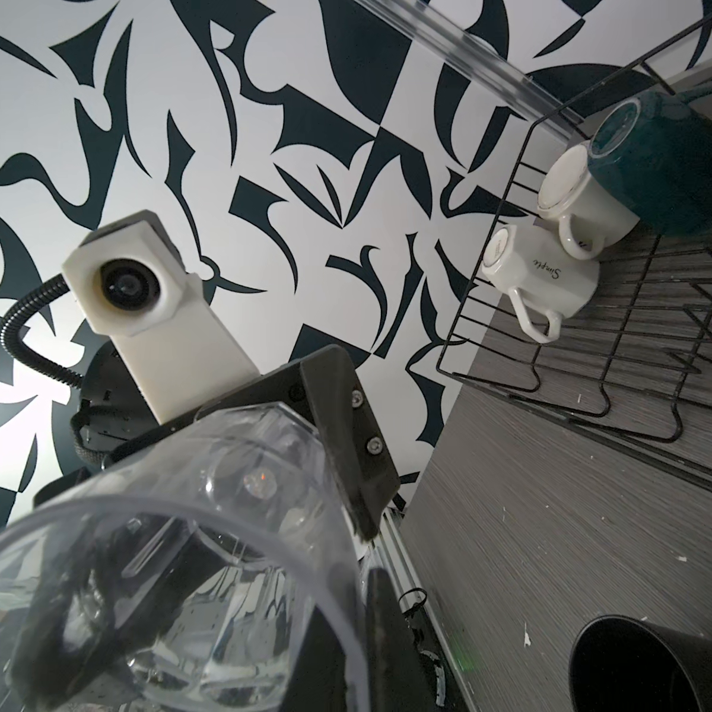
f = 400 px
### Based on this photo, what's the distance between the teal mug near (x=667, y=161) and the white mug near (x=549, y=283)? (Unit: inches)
5.7in.

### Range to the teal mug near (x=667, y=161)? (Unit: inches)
12.4in.

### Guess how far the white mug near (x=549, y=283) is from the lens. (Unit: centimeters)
43.6cm.

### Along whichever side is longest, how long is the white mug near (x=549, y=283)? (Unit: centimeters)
12.2cm.

